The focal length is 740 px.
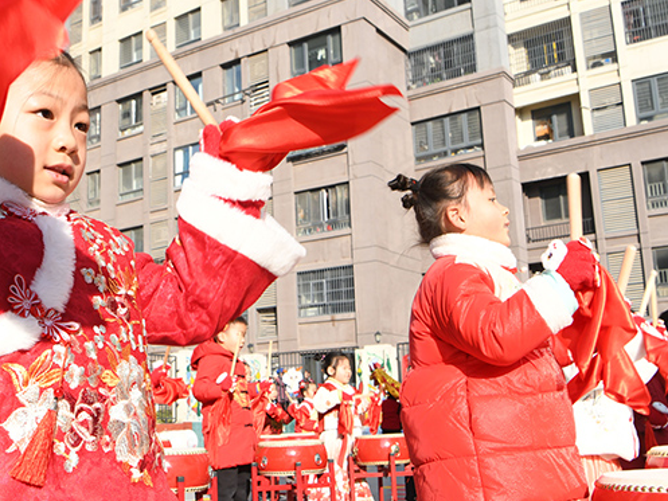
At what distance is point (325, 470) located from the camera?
7.37 meters

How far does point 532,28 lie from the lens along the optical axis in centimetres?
2366

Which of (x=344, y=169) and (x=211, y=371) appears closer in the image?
(x=211, y=371)

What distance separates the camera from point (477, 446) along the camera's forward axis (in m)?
2.37

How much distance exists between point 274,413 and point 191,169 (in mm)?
9435

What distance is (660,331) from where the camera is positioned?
5117mm

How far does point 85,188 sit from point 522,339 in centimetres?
2650

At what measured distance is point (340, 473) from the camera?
28.6ft

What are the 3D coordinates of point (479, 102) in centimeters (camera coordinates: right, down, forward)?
(419, -431, 2256)

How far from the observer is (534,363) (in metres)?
2.50

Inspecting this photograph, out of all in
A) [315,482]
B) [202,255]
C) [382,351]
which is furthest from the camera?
[382,351]

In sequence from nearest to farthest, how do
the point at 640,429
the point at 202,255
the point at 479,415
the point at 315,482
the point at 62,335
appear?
1. the point at 62,335
2. the point at 202,255
3. the point at 479,415
4. the point at 640,429
5. the point at 315,482

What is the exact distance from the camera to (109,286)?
146 centimetres

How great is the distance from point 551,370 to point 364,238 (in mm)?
18297

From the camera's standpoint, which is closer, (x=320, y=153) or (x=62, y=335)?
(x=62, y=335)

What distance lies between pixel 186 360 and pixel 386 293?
6.43m

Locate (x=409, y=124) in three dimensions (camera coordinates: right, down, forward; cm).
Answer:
(226, -388, 2345)

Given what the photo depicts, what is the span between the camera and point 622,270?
3323 mm

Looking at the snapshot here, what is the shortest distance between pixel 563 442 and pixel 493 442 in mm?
263

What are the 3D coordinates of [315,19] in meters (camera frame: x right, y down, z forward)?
(-0.61, -6.82, 22.32)

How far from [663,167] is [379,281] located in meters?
8.36

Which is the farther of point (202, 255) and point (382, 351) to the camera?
point (382, 351)

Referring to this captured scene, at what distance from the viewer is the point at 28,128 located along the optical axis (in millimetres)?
1403
